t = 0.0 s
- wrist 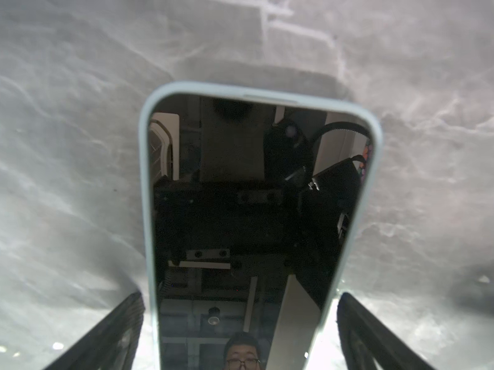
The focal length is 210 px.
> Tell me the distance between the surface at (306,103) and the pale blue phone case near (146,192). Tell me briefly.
Around 2.4 inches, point to point.
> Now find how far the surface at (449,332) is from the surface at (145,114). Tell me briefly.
Somewhere around 6.9 inches.
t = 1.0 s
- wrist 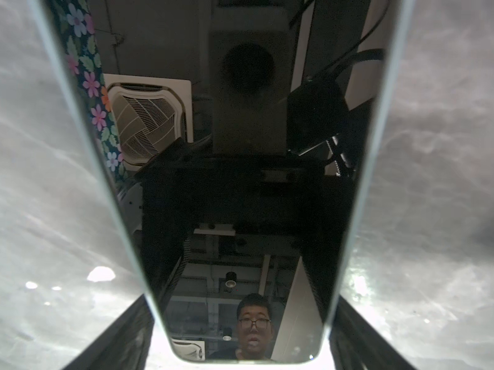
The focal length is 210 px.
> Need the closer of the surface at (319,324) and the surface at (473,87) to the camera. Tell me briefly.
The surface at (473,87) is nearer.
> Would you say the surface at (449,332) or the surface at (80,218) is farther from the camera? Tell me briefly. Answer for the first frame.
It would be the surface at (449,332).
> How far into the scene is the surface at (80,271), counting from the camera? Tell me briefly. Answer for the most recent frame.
Somewhere near 3.3 inches.
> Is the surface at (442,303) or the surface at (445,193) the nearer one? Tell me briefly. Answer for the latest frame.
The closer one is the surface at (445,193).
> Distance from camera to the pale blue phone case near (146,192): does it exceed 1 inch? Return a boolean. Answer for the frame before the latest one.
True
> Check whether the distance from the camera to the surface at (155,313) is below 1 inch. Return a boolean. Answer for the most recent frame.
False
